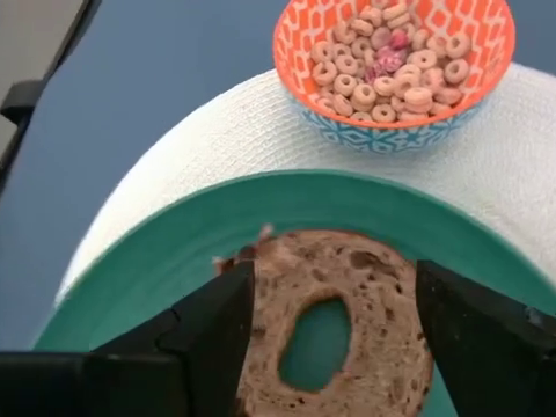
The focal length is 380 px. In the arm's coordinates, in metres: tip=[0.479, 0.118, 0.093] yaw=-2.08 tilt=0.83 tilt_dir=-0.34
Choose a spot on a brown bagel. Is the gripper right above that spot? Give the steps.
Brown bagel: pixel (324, 319)
Where the gripper would land: (346, 312)
Offset right in the picture ≈ -0.012 m
Offset up in the picture ≈ 0.000 m
Picture right, in the arm's axes = (cos(yaw), sin(yaw)) = (cos(-2.08), sin(-2.08)) = (-0.487, -0.873)
Picture up, in the arm's axes = (-sin(yaw), cos(yaw)) = (0.873, -0.487)
Move = offset right × picture right + offset up × picture up = -0.012 × (-0.487, -0.873) + 0.000 × (0.873, -0.487) = (0.006, 0.010) m
Goal = tip + move = (0.479, 0.118) + (0.006, 0.010) = (0.485, 0.128) m
Length of the move = √(0.006² + 0.010²) = 0.012 m
Lined up (within 0.02 m)? 0.012 < 0.02, so yes
